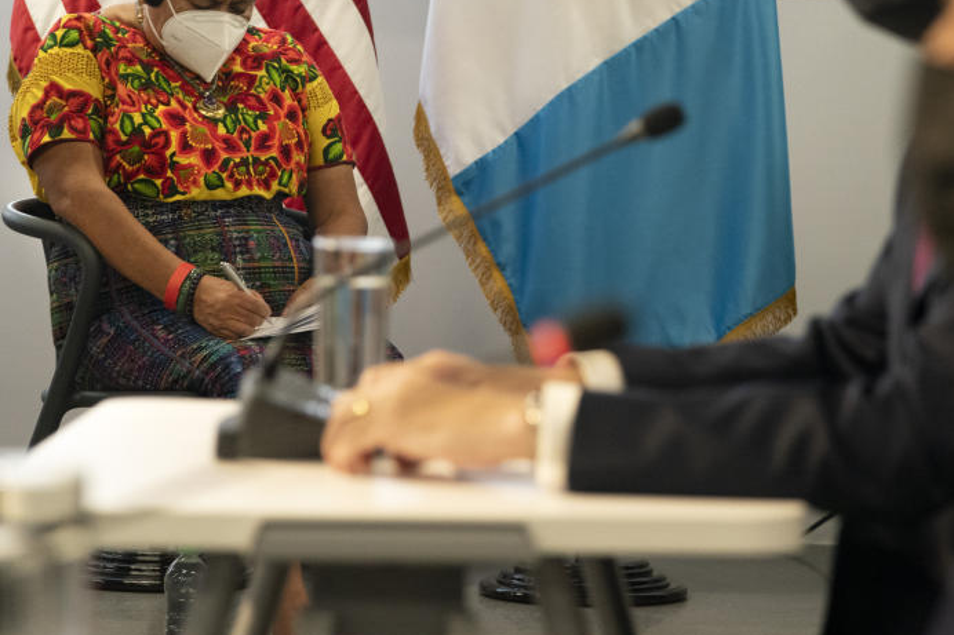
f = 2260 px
The breadth of the white n95 face mask at 201,37 is about eleven centimetres.
In real life, the microphone stand at 308,401 is about forty-four centimetres long.
The camera is separated from the white dress shirt cuff at 556,433 by one hundred sixty-six centimetres.
